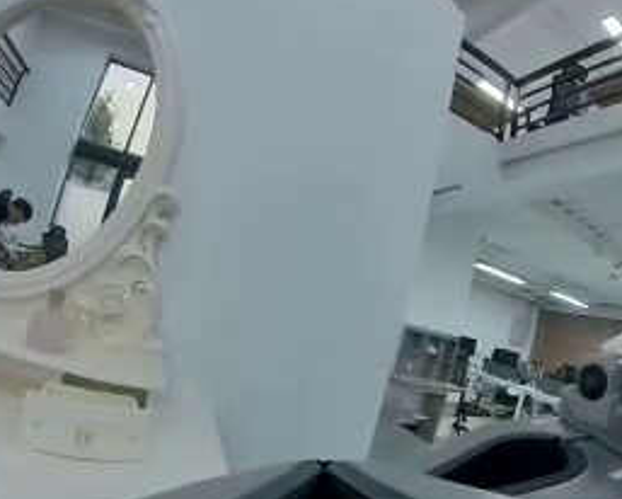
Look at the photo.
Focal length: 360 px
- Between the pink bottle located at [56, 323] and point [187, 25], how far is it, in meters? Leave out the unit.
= 0.65
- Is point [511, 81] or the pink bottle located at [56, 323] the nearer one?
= pink bottle located at [56, 323]
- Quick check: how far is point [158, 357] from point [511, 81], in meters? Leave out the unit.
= 4.08
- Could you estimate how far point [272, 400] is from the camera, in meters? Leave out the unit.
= 0.78
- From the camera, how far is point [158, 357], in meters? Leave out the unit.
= 0.67
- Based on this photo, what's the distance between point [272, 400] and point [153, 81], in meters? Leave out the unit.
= 0.72
